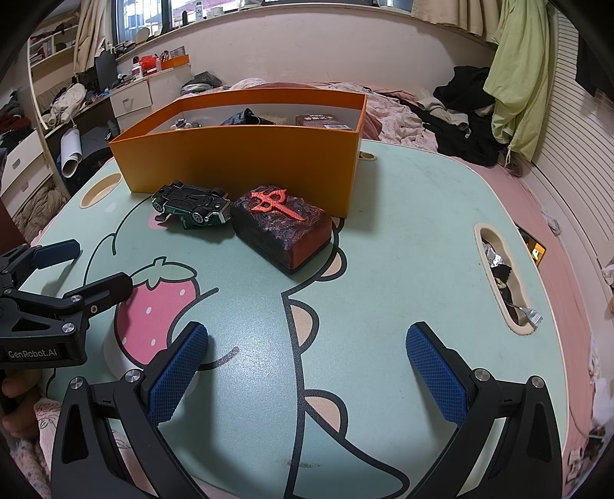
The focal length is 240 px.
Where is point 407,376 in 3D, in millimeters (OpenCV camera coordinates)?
(50, 57, 98)

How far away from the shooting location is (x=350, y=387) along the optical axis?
9.7 centimetres

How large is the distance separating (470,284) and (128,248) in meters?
0.26

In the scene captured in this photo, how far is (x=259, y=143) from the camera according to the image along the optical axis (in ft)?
0.43

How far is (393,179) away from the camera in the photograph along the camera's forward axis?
0.673 ft

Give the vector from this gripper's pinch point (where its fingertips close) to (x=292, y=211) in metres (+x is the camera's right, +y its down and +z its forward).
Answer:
(-0.008, -0.063, 0.001)

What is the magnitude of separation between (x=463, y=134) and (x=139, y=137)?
1.11 meters

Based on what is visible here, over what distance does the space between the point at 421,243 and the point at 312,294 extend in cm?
8.7

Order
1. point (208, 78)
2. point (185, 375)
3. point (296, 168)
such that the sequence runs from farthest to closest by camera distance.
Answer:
point (208, 78) → point (296, 168) → point (185, 375)

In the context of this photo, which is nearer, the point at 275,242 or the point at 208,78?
the point at 275,242

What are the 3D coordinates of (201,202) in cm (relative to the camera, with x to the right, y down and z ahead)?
(-7.1, -3.9, 14.8)

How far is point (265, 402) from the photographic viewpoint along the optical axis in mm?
92

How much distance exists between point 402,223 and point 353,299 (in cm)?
7.8

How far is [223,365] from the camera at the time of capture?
10.3 cm

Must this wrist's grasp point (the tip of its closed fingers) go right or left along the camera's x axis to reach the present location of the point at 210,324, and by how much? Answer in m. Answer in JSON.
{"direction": "left", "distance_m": 0.052}

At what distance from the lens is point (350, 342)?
11.1 centimetres

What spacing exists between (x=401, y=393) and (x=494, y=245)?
0.16 m

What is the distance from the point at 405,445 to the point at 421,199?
7.27 inches

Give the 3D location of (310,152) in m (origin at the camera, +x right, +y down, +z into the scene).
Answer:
(0.003, -0.063, 0.131)

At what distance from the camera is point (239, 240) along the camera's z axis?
15.6cm

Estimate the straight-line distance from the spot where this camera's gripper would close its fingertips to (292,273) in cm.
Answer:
3.1

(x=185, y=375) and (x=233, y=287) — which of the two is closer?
(x=185, y=375)

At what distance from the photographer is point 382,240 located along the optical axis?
0.15m

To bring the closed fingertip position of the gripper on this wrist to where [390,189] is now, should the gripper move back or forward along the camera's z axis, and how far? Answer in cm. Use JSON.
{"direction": "forward", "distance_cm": 6.6}

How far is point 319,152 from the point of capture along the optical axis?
0.424ft

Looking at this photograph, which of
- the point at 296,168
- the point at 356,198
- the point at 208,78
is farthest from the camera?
the point at 208,78

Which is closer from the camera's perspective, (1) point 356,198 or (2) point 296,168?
(2) point 296,168
